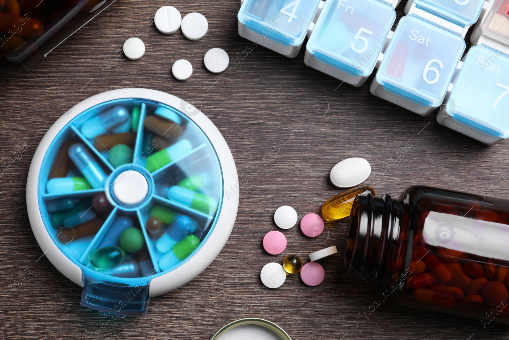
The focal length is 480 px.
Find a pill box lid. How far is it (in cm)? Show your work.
Location: (421, 61)
Endpoints: (407, 99), (433, 24)
Size in pixels = √((433 - 407)² + (99 - 24)²) = 79 px
Physical size ≈ 3.3 cm
Distance from the camera = focal length × physical size / size in pixels = 480 × 3.3 / 79 = 20.1 cm
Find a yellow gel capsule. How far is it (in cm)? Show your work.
Location: (343, 203)
Endpoints: (323, 215), (369, 186)
Size in pixels = √((369 - 323)² + (215 - 186)²) = 54 px
Physical size ≈ 2.3 cm
Distance from the camera = focal length × physical size / size in pixels = 480 × 2.3 / 54 = 20.4 cm
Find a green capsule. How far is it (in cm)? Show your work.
Location: (168, 155)
Endpoints: (145, 167), (190, 142)
Size in pixels = √((190 - 145)² + (167 - 142)²) = 51 px
Physical size ≈ 2.0 cm
Distance from the camera = focal length × physical size / size in pixels = 480 × 2.0 / 51 = 18.8 cm
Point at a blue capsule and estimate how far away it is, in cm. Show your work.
Location: (105, 122)
Endpoints: (81, 133), (128, 111)
Size in pixels = √((128 - 81)² + (133 - 111)²) = 52 px
Physical size ≈ 2.1 cm
Distance from the camera = focal length × physical size / size in pixels = 480 × 2.1 / 52 = 19.4 cm
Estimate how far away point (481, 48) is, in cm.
20.3
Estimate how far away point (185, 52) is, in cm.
21.2
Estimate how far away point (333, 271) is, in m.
0.204
